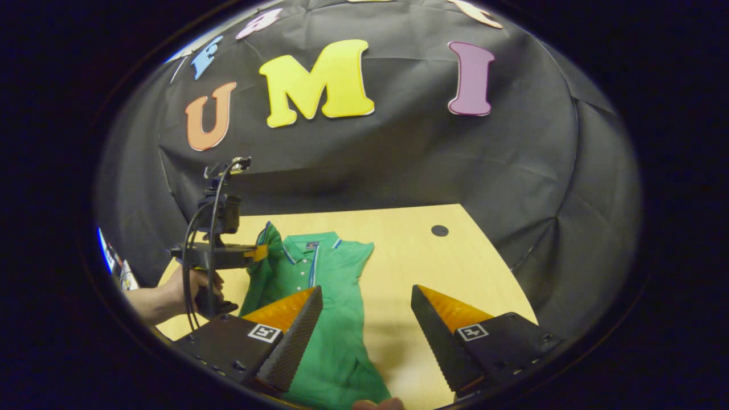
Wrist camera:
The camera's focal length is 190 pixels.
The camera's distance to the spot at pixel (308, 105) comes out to 43.2 cm.
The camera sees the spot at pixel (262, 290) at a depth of 31.8 cm.
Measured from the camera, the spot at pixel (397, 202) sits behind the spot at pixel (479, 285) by 30.6 cm.
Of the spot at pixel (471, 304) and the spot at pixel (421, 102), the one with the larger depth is the spot at pixel (421, 102).
